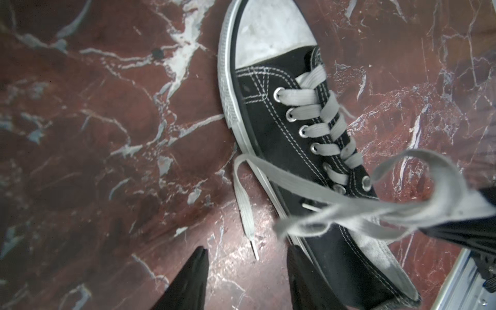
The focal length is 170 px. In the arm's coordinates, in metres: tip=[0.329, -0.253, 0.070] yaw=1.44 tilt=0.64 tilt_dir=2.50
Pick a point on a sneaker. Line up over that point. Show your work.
Sneaker: pixel (285, 119)
Going straight down, the gripper lands at: (225, 223)
Gap right in the image: about 0.038 m
Gap up in the image: about 0.079 m
Image right, in the arm's axes = (cos(yaw), sin(yaw)) = (cos(1.44), sin(1.44)) = (0.130, 0.991)
Image up, in the arm's axes = (-sin(yaw), cos(yaw)) = (-0.991, 0.130)
Move = gap right * image right + gap up * image up = 0.038 * (0.130, 0.991) + 0.079 * (-0.991, 0.130) = (-0.073, 0.048) m
Target = tip + move = (0.329, -0.253) + (-0.073, 0.048) = (0.256, -0.205) m
Length of the move = sqrt((-0.073)^2 + 0.048^2) = 0.087 m
Lined up to begin with (within 0.02 m)? 0.087 >= 0.02, so no
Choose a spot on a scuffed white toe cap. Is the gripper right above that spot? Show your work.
Scuffed white toe cap: pixel (274, 31)
Going straight down, the gripper lands at: (225, 223)
Gap right in the image: about 0.023 m
Gap up in the image: about 0.132 m
Image right, in the arm's axes = (cos(yaw), sin(yaw)) = (cos(1.44), sin(1.44)) = (0.130, 0.991)
Image up, in the arm's axes = (-sin(yaw), cos(yaw)) = (-0.991, 0.130)
Move = gap right * image right + gap up * image up = 0.023 * (0.130, 0.991) + 0.132 * (-0.991, 0.130) = (-0.128, 0.040) m
Target = tip + move = (0.329, -0.253) + (-0.128, 0.040) = (0.201, -0.213) m
Length of the move = sqrt((-0.128)^2 + 0.040^2) = 0.134 m
Lined up (within 0.02 m)? 0.134 >= 0.02, so no
